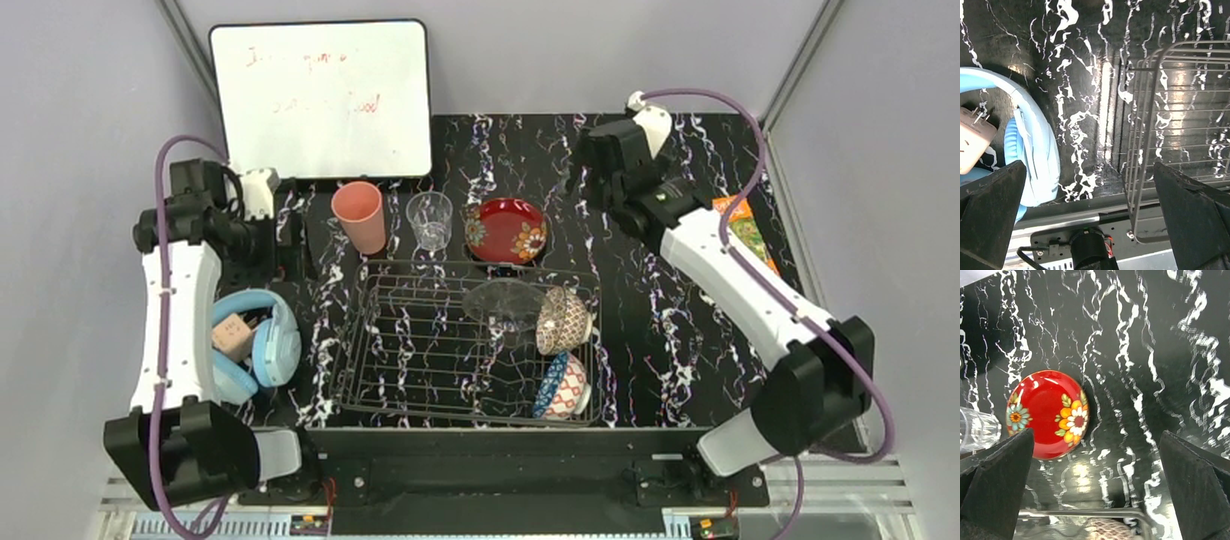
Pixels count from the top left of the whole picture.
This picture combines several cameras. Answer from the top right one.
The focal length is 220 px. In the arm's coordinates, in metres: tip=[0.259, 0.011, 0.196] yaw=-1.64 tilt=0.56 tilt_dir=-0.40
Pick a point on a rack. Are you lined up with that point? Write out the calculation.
Rack: pixel (1183, 129)
Spot straight below the gripper: (1067, 108)
Gap right in the image ≈ 0.195 m
Gap up in the image ≈ -0.042 m
Image right, in the arm's axes = (cos(yaw), sin(yaw)) = (cos(-1.64), sin(-1.64)) = (-0.069, -0.998)
Image up, in the arm's axes = (-sin(yaw), cos(yaw)) = (0.998, -0.069)
Move = gap right · image right + gap up · image up = 0.195 · (-0.069, -0.998) + (-0.042) · (0.998, -0.069) = (-0.055, -0.192) m
Target = tip + move = (0.259, 0.011) + (-0.055, -0.192) = (0.204, -0.181) m
Length of the move = √((-0.055)² + (-0.192)²) = 0.200 m
Lined up (within 0.02 m)? 0.200 ≥ 0.02, so no
